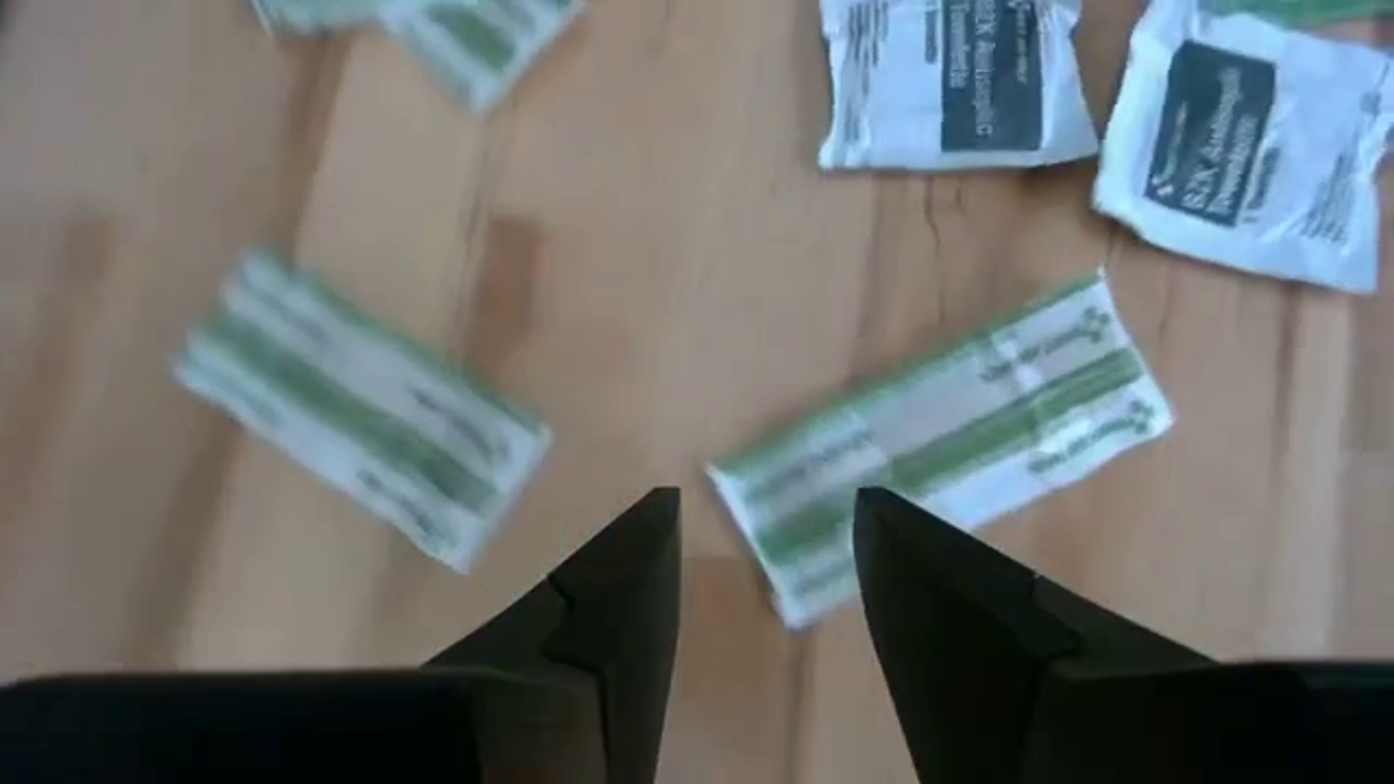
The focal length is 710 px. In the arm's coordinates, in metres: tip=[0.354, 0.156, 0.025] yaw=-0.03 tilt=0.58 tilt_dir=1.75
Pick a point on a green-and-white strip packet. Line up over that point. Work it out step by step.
Green-and-white strip packet: pixel (994, 423)
Spot straight below the gripper: (783, 519)
Gap right in the picture: about 0.041 m
Gap up in the picture: about 0.017 m
Picture right, in the arm's axes = (cos(yaw), sin(yaw)) = (cos(-0.03), sin(-0.03)) = (1.000, -0.030)
Picture up, in the arm's axes = (-sin(yaw), cos(yaw)) = (0.030, 1.000)
Move = gap right * picture right + gap up * picture up = 0.041 * (1.000, -0.030) + 0.017 * (0.030, 1.000) = (0.042, 0.016) m
Target = tip + move = (0.354, 0.156) + (0.042, 0.016) = (0.396, 0.172) m
Distance to move = sqrt(0.042^2 + 0.016^2) = 0.045 m
Lined up already (within 0.02 m)? 0.045 >= 0.02, so no
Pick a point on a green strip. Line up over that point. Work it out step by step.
Green strip: pixel (375, 427)
Spot straight below the gripper: (783, 519)
Gap right in the picture: about -0.084 m
Gap up in the picture: about 0.019 m
Picture right, in the arm's axes = (cos(yaw), sin(yaw)) = (cos(-0.03), sin(-0.03)) = (1.000, -0.030)
Picture up, in the arm's axes = (-sin(yaw), cos(yaw)) = (0.030, 1.000)
Move = gap right * picture right + gap up * picture up = -0.084 * (1.000, -0.030) + 0.019 * (0.030, 1.000) = (-0.083, 0.022) m
Target = tip + move = (0.354, 0.156) + (-0.083, 0.022) = (0.271, 0.178) m
Distance to move = sqrt((-0.083)^2 + 0.022^2) = 0.086 m
Lined up already (within 0.02 m)? 0.086 >= 0.02, so no
